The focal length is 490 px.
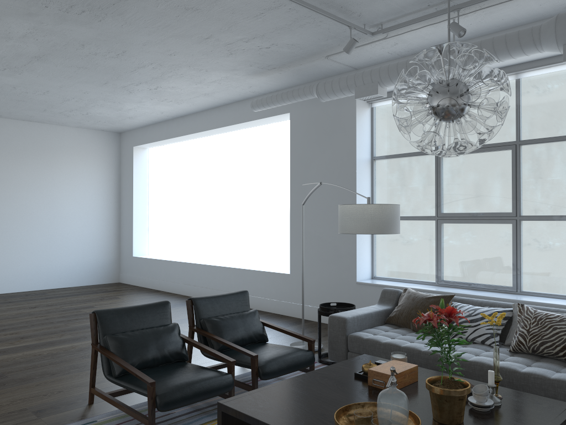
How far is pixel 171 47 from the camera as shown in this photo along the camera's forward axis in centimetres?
531

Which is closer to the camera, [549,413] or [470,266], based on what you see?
[549,413]

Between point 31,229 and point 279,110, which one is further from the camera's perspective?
point 31,229

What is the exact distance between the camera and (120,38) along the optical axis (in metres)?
5.05

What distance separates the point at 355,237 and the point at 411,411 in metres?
3.88

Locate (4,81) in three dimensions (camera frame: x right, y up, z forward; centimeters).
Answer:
(-377, 177, 663)

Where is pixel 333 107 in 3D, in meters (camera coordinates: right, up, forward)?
(0.65, 1.37, 6.38)

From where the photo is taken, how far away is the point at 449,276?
16546 mm

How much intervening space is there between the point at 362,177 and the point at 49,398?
163 inches

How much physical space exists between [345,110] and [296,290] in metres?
2.53

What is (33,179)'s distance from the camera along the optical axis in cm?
939

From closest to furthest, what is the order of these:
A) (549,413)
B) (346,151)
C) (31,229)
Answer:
(549,413)
(346,151)
(31,229)

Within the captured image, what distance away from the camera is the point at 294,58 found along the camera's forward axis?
569cm

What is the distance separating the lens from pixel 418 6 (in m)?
4.30

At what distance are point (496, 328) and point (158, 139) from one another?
24.2 ft

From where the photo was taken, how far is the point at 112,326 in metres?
3.63

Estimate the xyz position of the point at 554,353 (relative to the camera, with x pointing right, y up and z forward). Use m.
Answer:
(1.84, -0.96, 3.32)

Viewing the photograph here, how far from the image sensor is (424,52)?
2.32m

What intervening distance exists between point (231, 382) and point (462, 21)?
3811 mm

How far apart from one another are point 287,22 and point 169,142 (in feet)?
18.1

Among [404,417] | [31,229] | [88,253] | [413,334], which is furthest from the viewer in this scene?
[88,253]

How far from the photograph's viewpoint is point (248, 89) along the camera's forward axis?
706 centimetres

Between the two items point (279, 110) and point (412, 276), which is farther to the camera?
point (412, 276)
